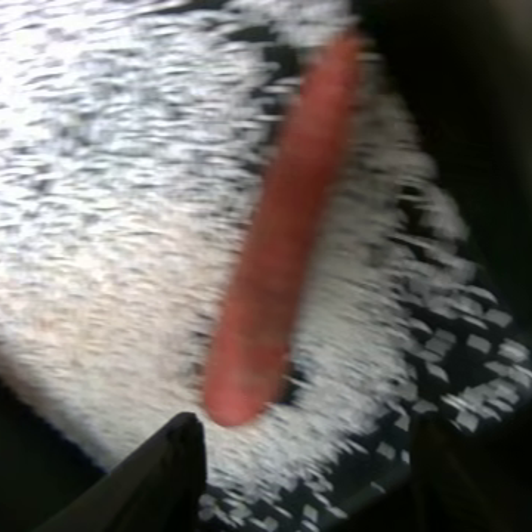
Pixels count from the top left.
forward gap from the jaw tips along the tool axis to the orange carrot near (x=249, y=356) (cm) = 5.1
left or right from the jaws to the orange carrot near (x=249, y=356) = left
